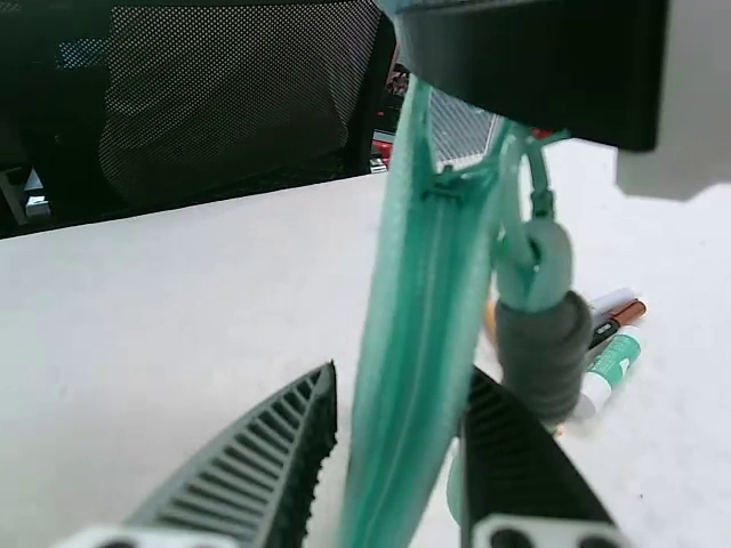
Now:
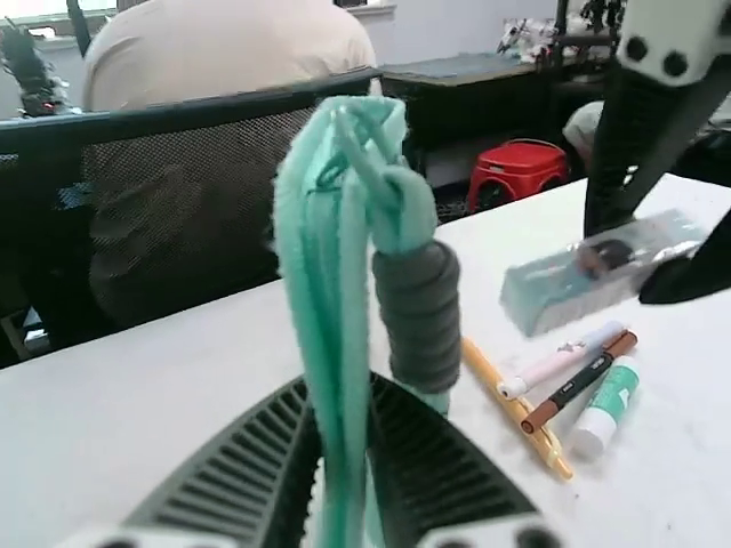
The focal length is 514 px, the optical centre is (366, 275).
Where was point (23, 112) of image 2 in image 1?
out of view
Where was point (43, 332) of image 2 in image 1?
[44, 200]
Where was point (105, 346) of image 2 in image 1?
[116, 226]
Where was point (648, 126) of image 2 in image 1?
moved
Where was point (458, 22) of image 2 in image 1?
out of view
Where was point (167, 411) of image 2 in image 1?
[177, 304]
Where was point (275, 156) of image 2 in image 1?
[307, 49]
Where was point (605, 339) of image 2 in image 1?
[614, 305]
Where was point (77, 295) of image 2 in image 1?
[83, 163]
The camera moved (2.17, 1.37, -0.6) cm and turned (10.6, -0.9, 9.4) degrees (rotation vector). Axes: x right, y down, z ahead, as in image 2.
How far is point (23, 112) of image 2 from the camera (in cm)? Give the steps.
Same point in image 1: out of view, so can't triangulate
Estimated depth ≈ 97.4 cm
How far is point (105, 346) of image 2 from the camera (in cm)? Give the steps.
Same point in image 1: (116, 226)
Lens distortion: small
Without the rotation = (116, 226) rotated by (-10.6, 0.9, -9.4) degrees = (127, 362)
Parallax in x = 127 - 105 = 22 px
Pixels from centre = 127 - 366 = -239 px
Depth = (focal length * move right - pixels from centre * move ahead) / parallax = (514 * 2.17 - (-239) * (-0.6)) / 22 = (1115.38 - 143.4) / 22 = 971.98 / 22 = 44.2 cm
